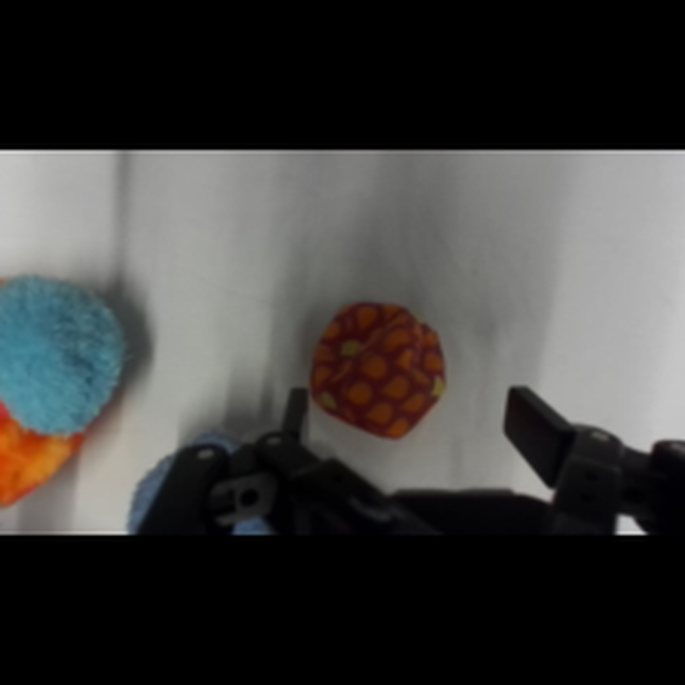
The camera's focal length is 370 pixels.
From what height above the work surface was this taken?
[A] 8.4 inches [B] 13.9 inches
A
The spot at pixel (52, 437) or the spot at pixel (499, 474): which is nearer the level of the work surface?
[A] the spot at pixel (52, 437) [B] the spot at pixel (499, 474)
B
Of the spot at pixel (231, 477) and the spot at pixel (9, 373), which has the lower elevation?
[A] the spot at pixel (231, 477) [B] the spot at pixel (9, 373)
B
